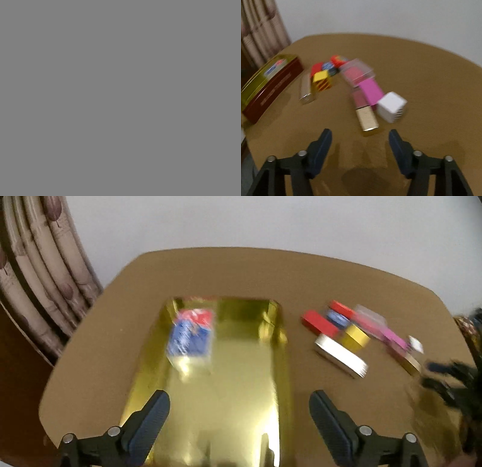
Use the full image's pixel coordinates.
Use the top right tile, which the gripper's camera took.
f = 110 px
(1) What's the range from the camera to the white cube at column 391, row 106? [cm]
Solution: 15.8
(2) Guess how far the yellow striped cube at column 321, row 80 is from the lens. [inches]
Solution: 8.8
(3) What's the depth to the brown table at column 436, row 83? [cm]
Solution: 20.9
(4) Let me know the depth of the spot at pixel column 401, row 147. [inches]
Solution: 3.2
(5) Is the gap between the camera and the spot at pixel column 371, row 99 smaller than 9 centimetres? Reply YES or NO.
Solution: NO
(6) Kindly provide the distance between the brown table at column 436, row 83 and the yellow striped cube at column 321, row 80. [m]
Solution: 0.245
